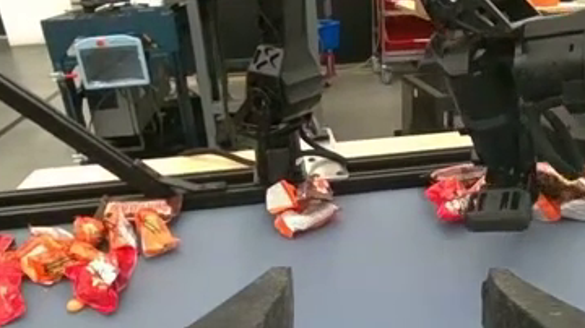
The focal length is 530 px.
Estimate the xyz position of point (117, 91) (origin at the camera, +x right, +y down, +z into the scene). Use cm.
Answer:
(-83.4, -34.4, 264.6)

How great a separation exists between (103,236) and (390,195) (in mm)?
321

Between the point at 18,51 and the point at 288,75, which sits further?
the point at 18,51

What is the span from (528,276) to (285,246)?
237mm

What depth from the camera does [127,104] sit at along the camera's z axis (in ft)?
8.808

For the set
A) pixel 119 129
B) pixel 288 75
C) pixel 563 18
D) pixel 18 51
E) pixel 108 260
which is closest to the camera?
pixel 563 18

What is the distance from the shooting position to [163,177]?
2.081 ft

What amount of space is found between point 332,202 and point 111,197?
263mm

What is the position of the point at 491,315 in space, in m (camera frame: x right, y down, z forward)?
(0.038, 0.029, 0.094)

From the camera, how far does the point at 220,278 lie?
49.5 centimetres

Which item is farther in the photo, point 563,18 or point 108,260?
point 108,260

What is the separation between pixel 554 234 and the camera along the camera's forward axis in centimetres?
50.7

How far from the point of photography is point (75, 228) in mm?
559

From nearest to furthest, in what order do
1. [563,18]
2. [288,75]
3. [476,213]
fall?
[563,18] < [476,213] < [288,75]

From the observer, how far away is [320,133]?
2.405 feet

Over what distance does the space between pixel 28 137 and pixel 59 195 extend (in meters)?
3.336

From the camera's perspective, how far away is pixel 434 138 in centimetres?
78.0

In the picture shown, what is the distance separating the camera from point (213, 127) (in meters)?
2.641

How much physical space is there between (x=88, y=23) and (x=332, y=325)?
7.846 ft

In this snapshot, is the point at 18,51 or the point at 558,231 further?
the point at 18,51

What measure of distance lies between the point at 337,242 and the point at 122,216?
9.15 inches

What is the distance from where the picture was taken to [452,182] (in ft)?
1.859

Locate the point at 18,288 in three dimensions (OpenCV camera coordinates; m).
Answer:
(-0.248, 0.114, 0.495)
